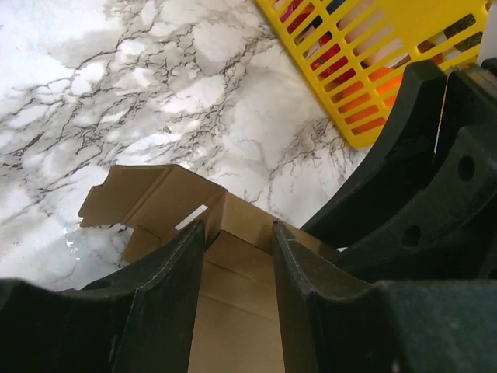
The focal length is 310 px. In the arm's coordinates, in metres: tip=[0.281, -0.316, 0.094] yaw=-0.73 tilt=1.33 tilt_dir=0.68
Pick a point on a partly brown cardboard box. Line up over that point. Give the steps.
Partly brown cardboard box: at (156, 200)
Spot straight below the gripper: (237, 228)
Gap right in the image ≈ -0.035 m
Gap up in the image ≈ 0.015 m
Image right, in the arm's axes = (cos(yaw), sin(yaw)) = (cos(-0.73), sin(-0.73)) = (0.745, -0.667)
Image up, in the arm's axes = (-sin(yaw), cos(yaw)) = (0.667, 0.745)
Move = gap right · image right + gap up · image up = -0.035 · (0.745, -0.667) + 0.015 · (0.667, 0.745) = (-0.016, 0.035) m
Target = tip + move = (0.281, -0.316) + (-0.016, 0.035) = (0.265, -0.281) m
Length of the move = √((-0.016)² + 0.035²) = 0.038 m
Lined up already (within 0.02 m)? 0.038 ≥ 0.02, so no
